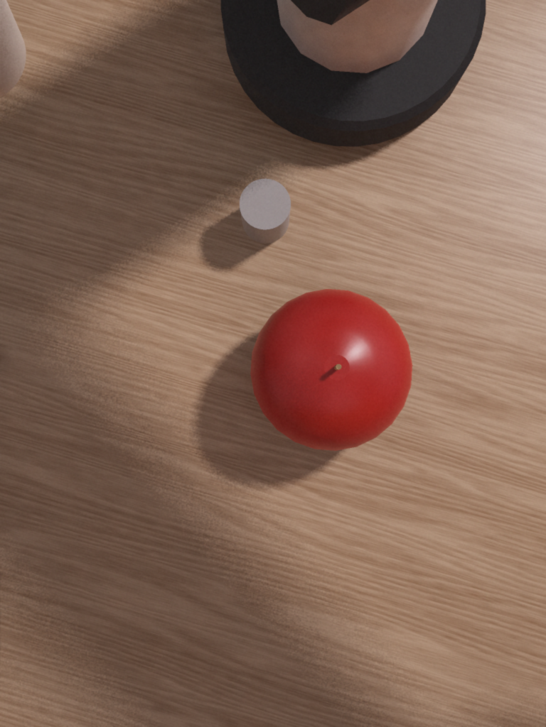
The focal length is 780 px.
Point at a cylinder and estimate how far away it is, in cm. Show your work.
Pixel: (265, 210)
Opposite edges: (240, 211), (289, 211)
Span in the image = 289 - 240 = 49 px
True span ≈ 2.6 cm
Distance from the camera = focal length × true span / span in the image = 780 × 2.6 / 49 = 41.4 cm
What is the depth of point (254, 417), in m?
0.447
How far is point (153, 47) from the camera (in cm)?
45.5
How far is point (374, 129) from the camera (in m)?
0.422
